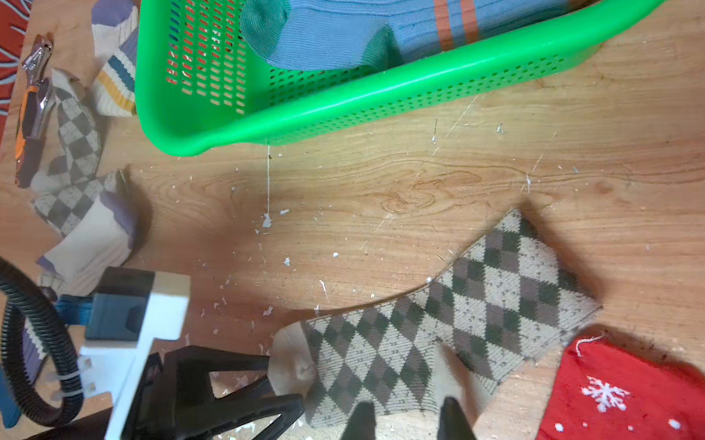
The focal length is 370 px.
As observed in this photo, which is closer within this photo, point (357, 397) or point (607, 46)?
point (607, 46)

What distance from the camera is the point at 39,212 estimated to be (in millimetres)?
507

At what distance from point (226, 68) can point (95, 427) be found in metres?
0.280

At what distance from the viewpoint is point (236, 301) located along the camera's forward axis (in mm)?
366

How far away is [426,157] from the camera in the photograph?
11.21 inches

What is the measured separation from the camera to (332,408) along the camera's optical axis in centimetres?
29.5

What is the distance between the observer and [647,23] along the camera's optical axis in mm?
214

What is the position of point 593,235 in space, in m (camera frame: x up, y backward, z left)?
(-0.009, -0.214, -0.155)

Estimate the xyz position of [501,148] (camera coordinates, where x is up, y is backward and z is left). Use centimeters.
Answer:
(5.0, -25.4, -11.0)

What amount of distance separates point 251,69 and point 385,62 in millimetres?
161

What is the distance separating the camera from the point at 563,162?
0.756ft

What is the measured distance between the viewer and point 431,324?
0.864 feet

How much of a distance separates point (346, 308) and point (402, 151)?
0.418 feet

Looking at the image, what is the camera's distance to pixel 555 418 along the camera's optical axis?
206 mm

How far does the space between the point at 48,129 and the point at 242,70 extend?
0.398m

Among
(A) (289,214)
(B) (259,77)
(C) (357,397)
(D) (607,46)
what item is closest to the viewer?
(D) (607,46)

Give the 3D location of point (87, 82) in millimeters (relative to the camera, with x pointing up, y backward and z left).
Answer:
(180, -572, 362)

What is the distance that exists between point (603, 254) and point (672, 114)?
92 millimetres

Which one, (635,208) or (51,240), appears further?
(51,240)

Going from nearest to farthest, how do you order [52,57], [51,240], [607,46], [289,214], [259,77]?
[607,46] → [289,214] → [259,77] → [51,240] → [52,57]

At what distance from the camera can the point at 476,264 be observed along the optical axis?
0.249 metres

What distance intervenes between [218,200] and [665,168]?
38.3cm
